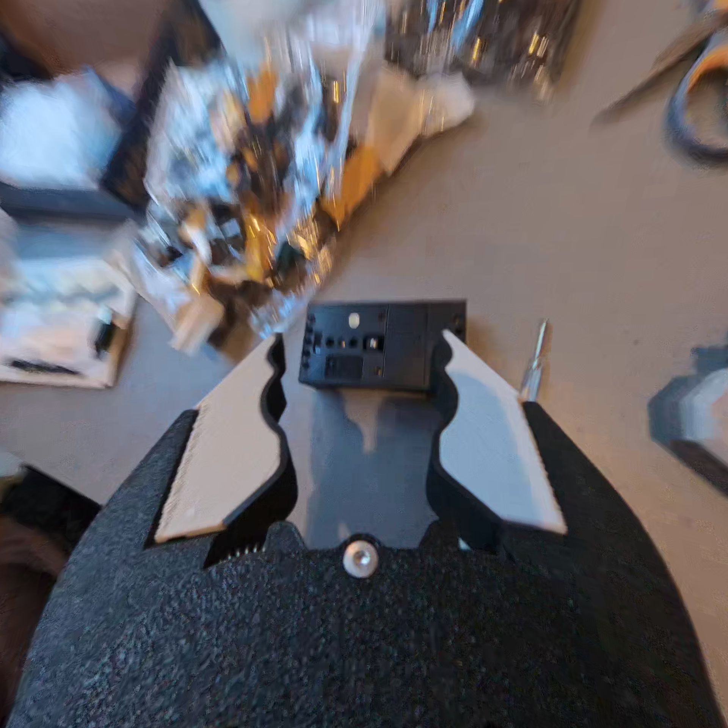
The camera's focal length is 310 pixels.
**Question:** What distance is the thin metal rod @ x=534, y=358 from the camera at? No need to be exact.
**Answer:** Roughly 19 centimeters

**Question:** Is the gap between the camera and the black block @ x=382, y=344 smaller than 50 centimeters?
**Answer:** Yes

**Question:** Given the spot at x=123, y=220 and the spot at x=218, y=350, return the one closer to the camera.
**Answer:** The spot at x=218, y=350

